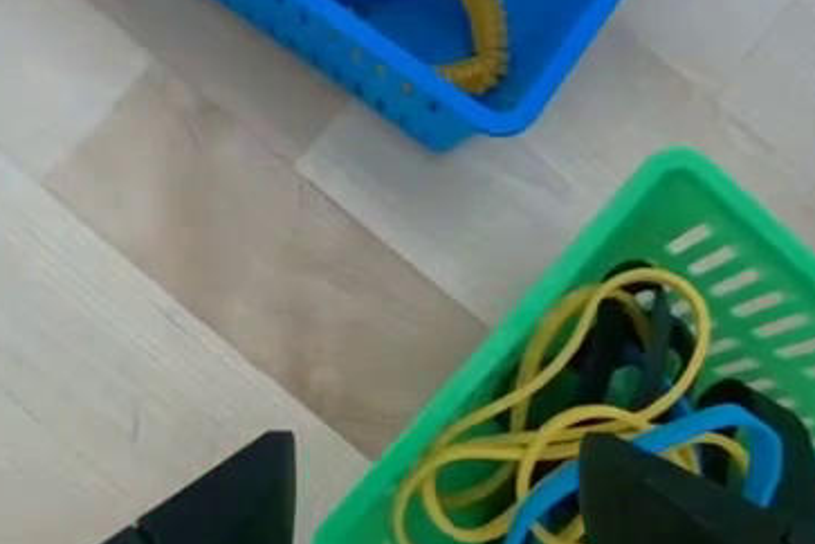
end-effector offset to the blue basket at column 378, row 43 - left by 11 millimetres, up by 60 millimetres, forward by 61 millimetres
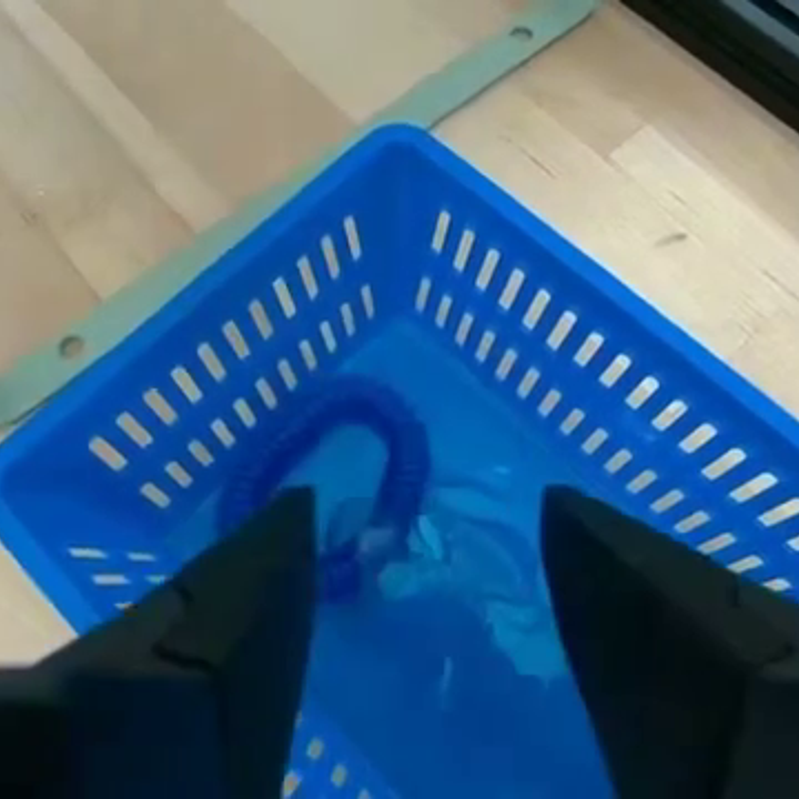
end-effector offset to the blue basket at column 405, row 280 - left by 2 millimetres, up by 19 millimetres, forward by 87 millimetres
